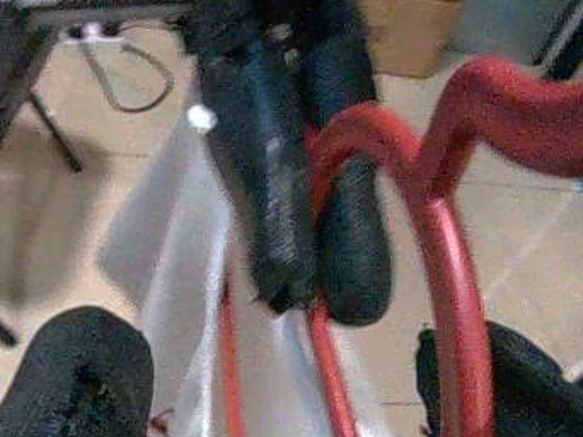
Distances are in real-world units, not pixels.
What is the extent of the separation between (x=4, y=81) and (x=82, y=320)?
2.690 ft

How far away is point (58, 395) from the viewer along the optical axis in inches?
2.82

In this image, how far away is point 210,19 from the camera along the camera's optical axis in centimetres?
14.4

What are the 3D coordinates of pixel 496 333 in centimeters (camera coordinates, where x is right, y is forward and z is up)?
(2.5, 8.4, -1.4)

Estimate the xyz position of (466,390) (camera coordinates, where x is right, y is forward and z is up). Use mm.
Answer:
(19, 74, -19)

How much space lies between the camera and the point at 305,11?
0.153m

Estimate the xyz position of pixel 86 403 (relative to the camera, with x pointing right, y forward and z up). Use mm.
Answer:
(-22, 72, -20)

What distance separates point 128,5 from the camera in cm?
16.5

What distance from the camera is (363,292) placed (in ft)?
0.438

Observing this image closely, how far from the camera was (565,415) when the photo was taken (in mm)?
71

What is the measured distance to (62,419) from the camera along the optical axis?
69 millimetres

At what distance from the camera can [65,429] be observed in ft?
0.222

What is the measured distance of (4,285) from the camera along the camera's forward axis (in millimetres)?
1017
